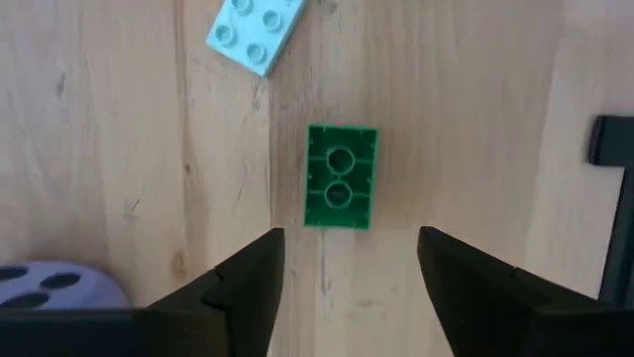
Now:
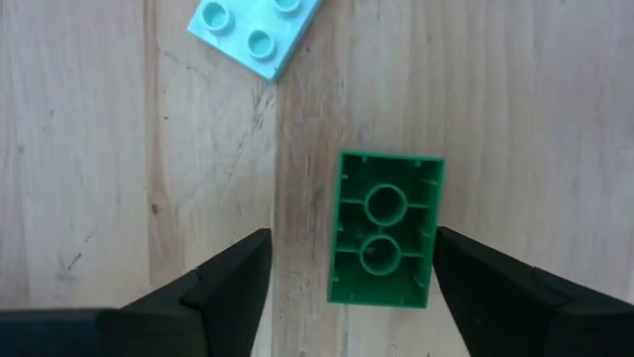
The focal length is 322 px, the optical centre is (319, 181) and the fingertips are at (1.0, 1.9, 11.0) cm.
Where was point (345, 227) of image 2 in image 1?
[313, 176]
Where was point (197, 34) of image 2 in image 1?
[212, 46]
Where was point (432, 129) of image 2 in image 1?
[381, 106]
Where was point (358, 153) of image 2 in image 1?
[320, 124]
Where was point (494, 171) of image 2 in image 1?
[427, 133]
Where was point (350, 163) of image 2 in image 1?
[314, 132]
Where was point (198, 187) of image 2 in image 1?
[216, 153]
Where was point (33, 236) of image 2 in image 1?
[107, 188]
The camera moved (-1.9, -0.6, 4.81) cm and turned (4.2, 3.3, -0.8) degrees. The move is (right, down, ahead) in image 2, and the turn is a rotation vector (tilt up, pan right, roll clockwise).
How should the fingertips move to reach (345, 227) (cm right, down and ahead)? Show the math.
Same point in image 1: (313, 176)
Lens distortion: small
Corrected for the turn = (313, 176) rotated by (-4.2, -3.3, 0.8) degrees = (294, 199)
Disparity in x = 294 - 345 = -51 px
Pixels from centre = 294 - 319 = -25 px
Depth = (focal length * move right - pixels from centre * move ahead) / disparity = (322 * (-1.9) - (-25) * 4.81) / (-51) = (-611.8 - (-120.25)) / (-51) = -491.55 / (-51) = 9.6 cm
Right of the camera = (x - centre x) * depth / focal length = (345 - 319) * 9.6 / 322 = 0.8 cm
Down from the camera = (y - centre y) * depth / focal length = (227 - 181) * 9.6 / 322 = 1.4 cm
From the fingertips = (right, down, depth) - fingertips = (0.8, 1.4, 9.6) - (1.0, 1.9, 11.0) = (-0.2, -0.5, -1.4) cm
Would the fingertips close on that exact spot? yes
